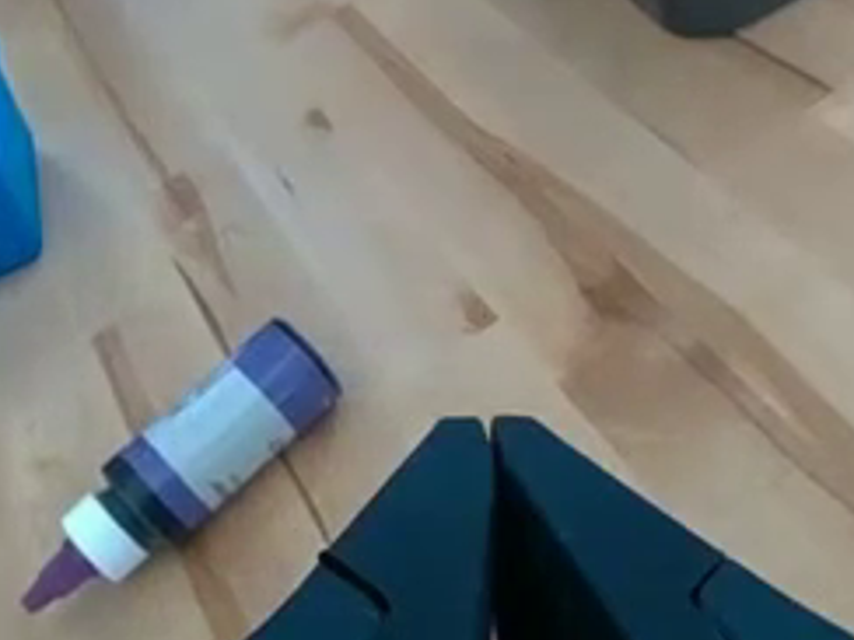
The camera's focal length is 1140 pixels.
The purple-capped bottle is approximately 3.4 cm in width.
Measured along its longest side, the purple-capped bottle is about 12.1 cm.
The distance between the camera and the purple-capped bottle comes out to 35.6 cm.
